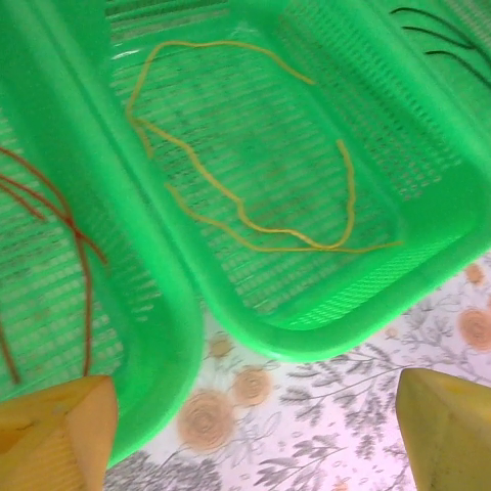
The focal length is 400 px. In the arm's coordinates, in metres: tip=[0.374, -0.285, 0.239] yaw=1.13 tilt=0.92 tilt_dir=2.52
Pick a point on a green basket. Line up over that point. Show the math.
Green basket: at (264, 130)
Going straight down, the gripper lands at: (187, 423)
Gap right in the picture ~ 0.059 m
Gap up in the picture ~ 0.266 m
Picture right, in the arm's axes = (cos(yaw), sin(yaw)) = (cos(1.13), sin(1.13)) = (0.427, 0.904)
Picture up, in the arm's axes = (-sin(yaw), cos(yaw)) = (-0.904, 0.427)
Move = gap right * picture right + gap up * picture up = 0.059 * (0.427, 0.904) + 0.266 * (-0.904, 0.427) = (-0.215, 0.167) m
New position = tip + move = (0.374, -0.285) + (-0.215, 0.167) = (0.159, -0.118) m
Distance to move = sqrt((-0.215)**2 + 0.167**2) = 0.272 m
Lined up before moving (within 0.02 m)? 0.272 >= 0.02, so no
